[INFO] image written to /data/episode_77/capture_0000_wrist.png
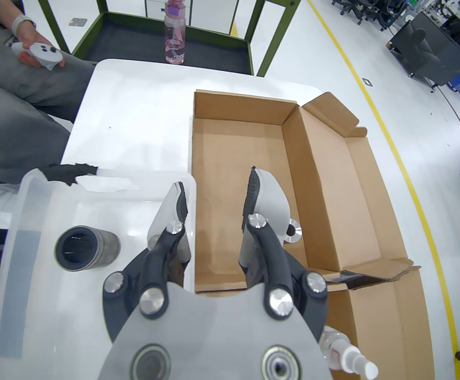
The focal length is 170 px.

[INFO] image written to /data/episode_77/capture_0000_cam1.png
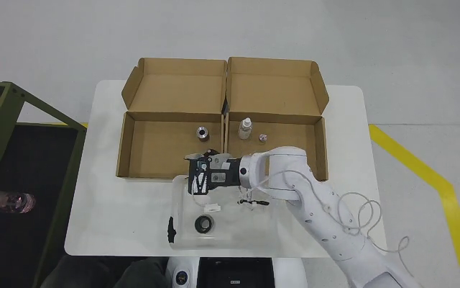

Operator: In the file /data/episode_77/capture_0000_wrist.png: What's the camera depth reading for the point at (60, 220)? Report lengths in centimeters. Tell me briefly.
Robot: Roughly 25.5 cm from the viewpoint.
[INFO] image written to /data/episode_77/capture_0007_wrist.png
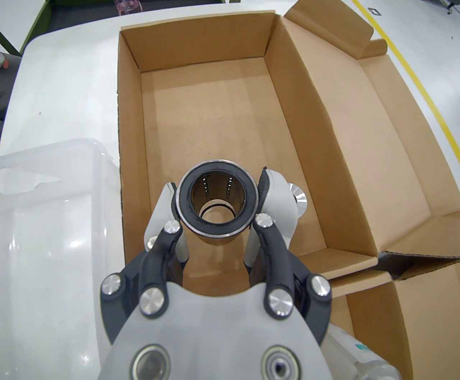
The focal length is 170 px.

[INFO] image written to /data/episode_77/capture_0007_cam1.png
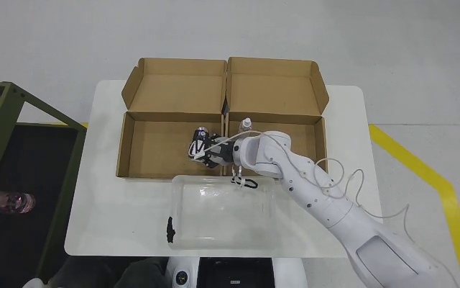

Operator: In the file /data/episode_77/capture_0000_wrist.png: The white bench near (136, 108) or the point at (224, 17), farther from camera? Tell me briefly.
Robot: The point at (224, 17).
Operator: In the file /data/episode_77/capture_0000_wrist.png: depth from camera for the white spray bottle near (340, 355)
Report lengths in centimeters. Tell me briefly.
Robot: Depth: 15.5 cm.
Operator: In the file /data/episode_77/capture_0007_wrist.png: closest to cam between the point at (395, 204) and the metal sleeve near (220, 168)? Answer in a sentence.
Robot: The metal sleeve near (220, 168) is closest.
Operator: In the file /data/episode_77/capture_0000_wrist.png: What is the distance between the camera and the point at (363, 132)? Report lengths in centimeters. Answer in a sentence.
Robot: The point at (363, 132) sits about 42.5 cm away.
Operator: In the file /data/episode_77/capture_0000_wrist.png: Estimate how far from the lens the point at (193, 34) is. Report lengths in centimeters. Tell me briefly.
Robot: About 72.0 cm.
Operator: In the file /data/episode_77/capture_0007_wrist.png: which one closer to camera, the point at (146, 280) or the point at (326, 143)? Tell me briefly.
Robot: The point at (146, 280), it seems.
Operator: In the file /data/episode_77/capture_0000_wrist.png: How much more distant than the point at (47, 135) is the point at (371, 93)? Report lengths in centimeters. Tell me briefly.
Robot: By about 132.7 cm.
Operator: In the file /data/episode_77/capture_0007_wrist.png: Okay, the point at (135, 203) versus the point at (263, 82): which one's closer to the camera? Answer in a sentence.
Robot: The point at (135, 203) sits closer.
